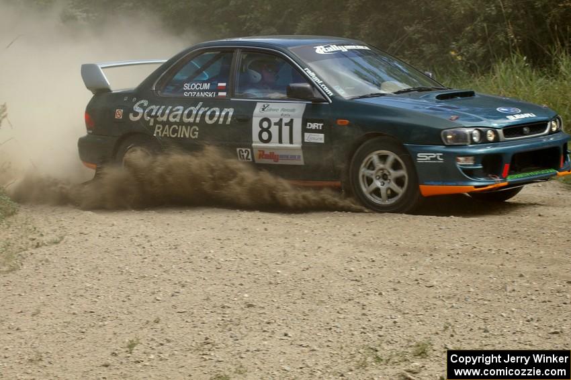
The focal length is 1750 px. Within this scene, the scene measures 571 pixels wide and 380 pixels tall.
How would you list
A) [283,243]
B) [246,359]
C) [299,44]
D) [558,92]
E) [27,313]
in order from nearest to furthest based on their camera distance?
[246,359] → [27,313] → [283,243] → [299,44] → [558,92]

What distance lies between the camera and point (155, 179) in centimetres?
1661

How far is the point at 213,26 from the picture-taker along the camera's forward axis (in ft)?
126

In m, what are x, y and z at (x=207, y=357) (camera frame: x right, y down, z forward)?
(-0.40, 0.86, 8.96)

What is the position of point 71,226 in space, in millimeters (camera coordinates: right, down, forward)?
(-1811, 307, 14789)

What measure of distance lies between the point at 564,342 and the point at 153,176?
28.4 feet

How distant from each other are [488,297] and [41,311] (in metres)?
2.78

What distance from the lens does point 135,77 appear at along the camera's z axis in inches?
1531

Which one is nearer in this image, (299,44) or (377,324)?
(377,324)

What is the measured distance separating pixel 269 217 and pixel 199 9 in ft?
81.2

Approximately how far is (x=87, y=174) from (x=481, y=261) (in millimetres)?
9999

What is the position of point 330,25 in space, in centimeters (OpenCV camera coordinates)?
(82, -300, 3197)

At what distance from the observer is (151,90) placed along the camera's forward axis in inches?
676

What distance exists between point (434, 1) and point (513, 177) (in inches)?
564

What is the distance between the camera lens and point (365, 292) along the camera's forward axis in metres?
10.4

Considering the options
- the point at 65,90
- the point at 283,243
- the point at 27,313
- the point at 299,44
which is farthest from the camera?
the point at 65,90

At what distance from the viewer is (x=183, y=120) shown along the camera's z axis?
16484 mm

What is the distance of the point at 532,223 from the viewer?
13.3 metres

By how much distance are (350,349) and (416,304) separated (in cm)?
112

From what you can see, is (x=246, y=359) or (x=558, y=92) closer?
(x=246, y=359)

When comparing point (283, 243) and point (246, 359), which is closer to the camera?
point (246, 359)

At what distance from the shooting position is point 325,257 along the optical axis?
39.1 feet

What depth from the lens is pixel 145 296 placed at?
1091 cm
